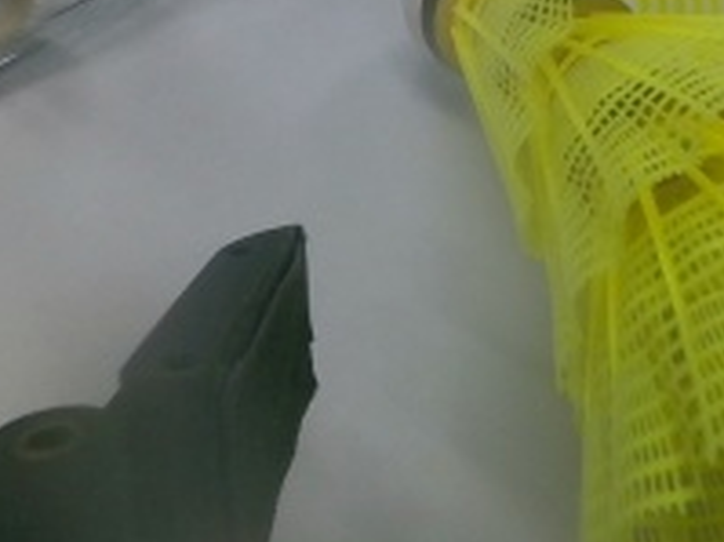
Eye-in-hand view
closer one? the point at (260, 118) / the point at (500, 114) The point at (500, 114)
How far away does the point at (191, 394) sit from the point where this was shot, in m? 0.070 m
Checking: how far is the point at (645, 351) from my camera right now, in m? 0.078 m
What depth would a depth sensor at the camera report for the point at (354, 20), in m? 0.188 m
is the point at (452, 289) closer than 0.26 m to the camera Yep
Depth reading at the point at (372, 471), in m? 0.126 m
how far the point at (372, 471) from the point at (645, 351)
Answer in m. 0.060 m
